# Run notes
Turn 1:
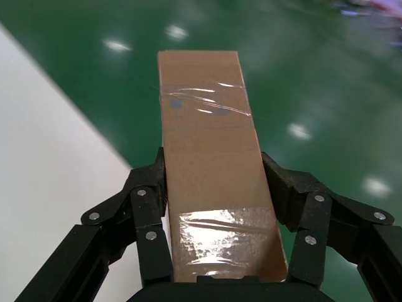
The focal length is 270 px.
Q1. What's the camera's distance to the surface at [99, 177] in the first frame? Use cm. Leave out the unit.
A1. 65.8

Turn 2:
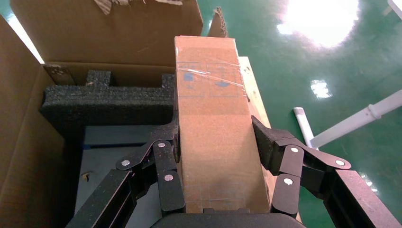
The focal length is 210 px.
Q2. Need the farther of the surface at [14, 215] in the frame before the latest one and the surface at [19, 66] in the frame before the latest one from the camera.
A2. surface at [19, 66] in the frame before the latest one

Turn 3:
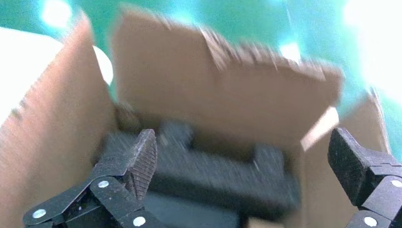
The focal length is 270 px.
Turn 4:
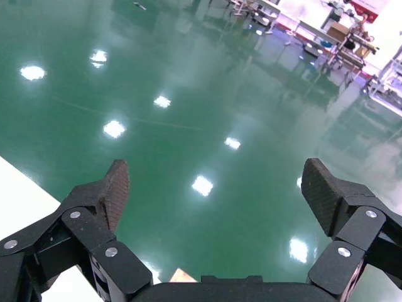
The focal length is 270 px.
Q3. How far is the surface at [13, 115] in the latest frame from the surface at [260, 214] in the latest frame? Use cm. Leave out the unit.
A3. 68.6

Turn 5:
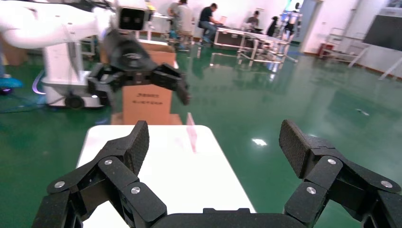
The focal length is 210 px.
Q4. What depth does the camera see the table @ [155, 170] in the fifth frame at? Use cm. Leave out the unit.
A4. 77.9

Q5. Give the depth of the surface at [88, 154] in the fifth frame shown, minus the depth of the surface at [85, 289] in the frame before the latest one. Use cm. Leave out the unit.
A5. 33.3

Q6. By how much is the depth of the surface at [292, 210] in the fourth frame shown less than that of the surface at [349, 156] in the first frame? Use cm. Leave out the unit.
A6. 14.8

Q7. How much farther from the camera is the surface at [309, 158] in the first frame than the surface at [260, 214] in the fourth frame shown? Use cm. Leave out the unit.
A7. 14.8

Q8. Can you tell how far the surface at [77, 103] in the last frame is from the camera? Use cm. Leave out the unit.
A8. 224.0

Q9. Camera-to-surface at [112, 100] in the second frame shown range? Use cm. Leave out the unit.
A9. 37.8

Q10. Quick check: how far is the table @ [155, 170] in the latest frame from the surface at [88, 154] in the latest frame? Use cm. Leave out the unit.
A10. 27.9

